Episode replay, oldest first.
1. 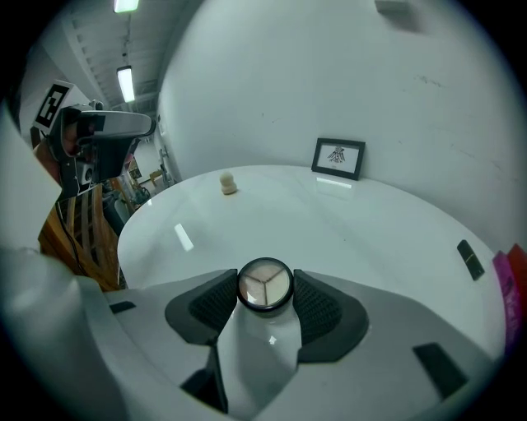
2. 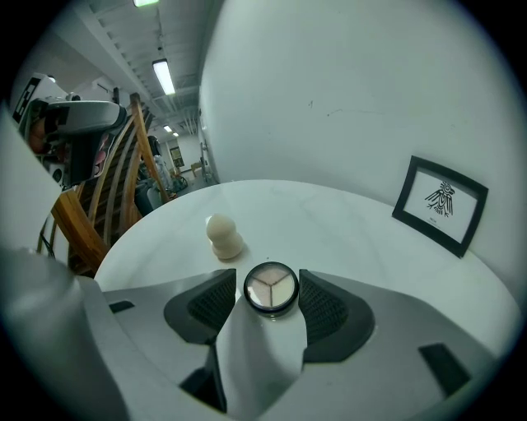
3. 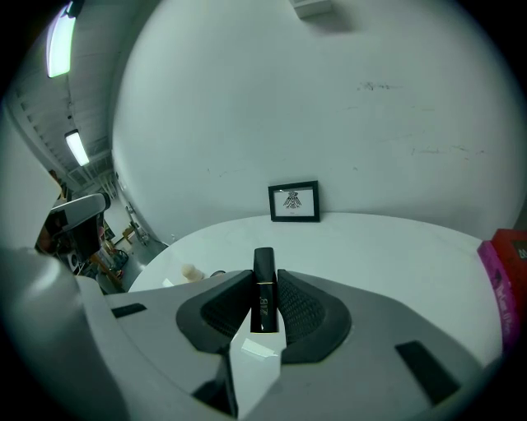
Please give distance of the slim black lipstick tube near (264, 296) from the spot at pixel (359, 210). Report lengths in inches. About 13.8 in
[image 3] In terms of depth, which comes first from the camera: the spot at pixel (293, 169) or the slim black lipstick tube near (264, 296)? The slim black lipstick tube near (264, 296)
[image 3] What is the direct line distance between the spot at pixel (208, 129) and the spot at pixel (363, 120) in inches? About 18.1 in
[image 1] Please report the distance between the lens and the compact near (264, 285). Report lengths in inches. About 3.6 in
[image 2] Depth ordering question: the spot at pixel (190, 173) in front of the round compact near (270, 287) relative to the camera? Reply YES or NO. NO
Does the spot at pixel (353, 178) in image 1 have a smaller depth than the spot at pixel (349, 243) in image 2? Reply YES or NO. NO
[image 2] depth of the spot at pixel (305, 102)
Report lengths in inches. About 11.1 in
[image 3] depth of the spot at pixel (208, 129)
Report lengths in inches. About 14.7 in
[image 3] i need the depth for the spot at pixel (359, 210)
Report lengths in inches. About 11.8 in
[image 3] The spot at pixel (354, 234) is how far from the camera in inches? About 9.9 in
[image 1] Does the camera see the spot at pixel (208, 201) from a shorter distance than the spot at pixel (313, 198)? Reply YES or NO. NO
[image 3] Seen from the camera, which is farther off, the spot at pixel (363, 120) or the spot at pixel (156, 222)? The spot at pixel (156, 222)
